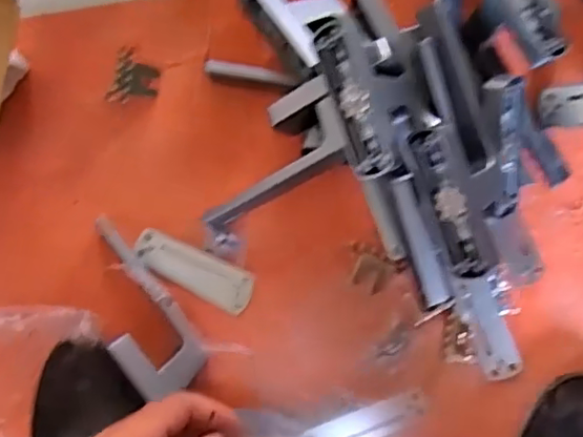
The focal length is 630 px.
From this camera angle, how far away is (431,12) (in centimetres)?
42.0

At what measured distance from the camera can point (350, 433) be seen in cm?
47.5

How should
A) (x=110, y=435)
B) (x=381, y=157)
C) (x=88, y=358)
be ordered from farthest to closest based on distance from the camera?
(x=88, y=358) → (x=381, y=157) → (x=110, y=435)

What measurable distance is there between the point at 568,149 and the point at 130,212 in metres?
0.337

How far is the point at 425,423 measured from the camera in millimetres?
478

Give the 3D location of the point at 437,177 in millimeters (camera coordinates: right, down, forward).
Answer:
(94, -27, 407)

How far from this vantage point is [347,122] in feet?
1.335

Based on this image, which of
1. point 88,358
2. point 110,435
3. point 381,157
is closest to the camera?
point 110,435

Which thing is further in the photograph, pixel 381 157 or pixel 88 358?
pixel 88 358

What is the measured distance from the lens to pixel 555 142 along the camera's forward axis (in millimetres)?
471

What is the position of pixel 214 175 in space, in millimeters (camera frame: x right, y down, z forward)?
(-59, -33, 487)

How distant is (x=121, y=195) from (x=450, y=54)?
0.269 metres

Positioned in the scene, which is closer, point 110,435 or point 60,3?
point 110,435

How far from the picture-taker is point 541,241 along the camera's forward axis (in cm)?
47.0

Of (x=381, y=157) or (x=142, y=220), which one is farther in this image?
(x=142, y=220)

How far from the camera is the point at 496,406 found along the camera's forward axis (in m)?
0.478

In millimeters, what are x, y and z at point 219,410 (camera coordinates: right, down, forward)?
(-44, 115, 383)

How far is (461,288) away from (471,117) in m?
0.128

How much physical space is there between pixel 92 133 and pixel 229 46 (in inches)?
5.04

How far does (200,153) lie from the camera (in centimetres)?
48.7

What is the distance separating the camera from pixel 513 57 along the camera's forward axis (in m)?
0.458

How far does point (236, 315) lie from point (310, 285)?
6.1 centimetres

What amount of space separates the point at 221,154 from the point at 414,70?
0.157m
